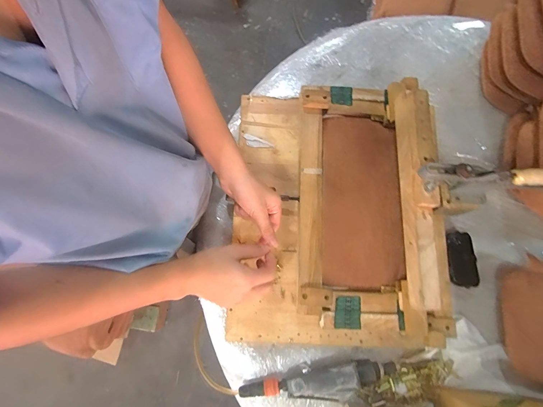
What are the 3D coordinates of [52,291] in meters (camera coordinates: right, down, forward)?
(-0.252, 0.102, 0.332)

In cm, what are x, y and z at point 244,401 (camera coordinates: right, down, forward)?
(-5.2, 38.1, 55.5)

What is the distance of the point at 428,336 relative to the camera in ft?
1.630

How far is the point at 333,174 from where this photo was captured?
1.947 feet

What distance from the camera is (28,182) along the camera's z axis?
19.4 centimetres

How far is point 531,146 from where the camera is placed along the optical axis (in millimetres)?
573

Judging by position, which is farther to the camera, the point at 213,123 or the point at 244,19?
the point at 244,19

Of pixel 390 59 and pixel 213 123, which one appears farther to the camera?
pixel 390 59

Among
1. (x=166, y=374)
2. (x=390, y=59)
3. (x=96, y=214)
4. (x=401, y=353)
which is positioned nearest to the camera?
(x=96, y=214)

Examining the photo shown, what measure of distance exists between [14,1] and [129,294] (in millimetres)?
310

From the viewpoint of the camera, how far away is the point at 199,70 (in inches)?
16.20

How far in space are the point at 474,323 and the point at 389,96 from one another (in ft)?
1.638

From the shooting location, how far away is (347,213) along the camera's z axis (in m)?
0.574

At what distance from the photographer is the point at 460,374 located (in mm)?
546

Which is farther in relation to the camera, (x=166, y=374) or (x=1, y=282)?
(x=166, y=374)

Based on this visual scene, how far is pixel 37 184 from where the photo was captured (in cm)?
20.1

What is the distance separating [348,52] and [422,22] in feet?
0.720

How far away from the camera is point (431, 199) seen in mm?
496

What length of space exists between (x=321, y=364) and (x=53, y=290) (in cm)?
46.1

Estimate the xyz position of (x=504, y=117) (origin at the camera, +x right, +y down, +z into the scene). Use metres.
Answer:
(0.557, -0.207, 0.691)

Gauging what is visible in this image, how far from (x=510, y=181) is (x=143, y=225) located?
56.0 cm

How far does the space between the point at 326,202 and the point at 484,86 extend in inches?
20.25

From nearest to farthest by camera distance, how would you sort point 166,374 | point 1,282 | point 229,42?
point 1,282 < point 166,374 < point 229,42
